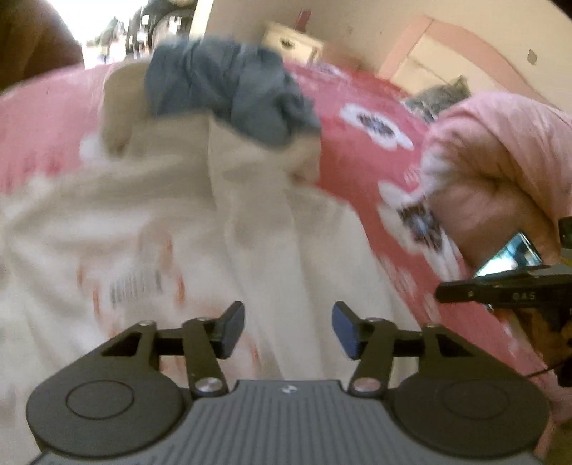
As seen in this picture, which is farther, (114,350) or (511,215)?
(511,215)

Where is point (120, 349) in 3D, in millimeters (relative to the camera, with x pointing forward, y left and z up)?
(69, 54, -36)

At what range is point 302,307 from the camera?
24.0cm

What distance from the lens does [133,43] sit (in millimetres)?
1370

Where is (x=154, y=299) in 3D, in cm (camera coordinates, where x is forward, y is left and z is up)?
(20.2, 11.2, -5.0)

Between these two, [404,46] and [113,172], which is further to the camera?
[404,46]

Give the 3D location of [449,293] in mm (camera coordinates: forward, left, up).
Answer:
(283, -207, -67)

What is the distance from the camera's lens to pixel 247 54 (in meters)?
0.314

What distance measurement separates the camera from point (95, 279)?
191mm

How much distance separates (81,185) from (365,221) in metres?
0.389

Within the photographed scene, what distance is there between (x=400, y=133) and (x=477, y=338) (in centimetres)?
60.0

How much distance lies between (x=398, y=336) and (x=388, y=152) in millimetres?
586

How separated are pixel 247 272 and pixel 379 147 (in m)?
0.487

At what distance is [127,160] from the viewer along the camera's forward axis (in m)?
0.267

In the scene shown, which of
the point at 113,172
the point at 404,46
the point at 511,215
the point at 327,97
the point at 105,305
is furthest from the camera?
the point at 404,46

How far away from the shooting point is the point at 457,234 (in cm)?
42.3

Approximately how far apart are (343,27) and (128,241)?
5.619 feet

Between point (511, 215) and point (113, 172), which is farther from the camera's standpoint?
point (511, 215)

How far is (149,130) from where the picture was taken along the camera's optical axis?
0.957ft

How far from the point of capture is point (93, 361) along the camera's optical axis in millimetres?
56

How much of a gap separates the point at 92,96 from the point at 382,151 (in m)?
0.645

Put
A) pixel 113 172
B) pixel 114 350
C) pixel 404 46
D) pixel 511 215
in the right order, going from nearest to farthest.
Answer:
pixel 114 350, pixel 113 172, pixel 511 215, pixel 404 46

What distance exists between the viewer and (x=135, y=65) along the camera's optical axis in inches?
10.44
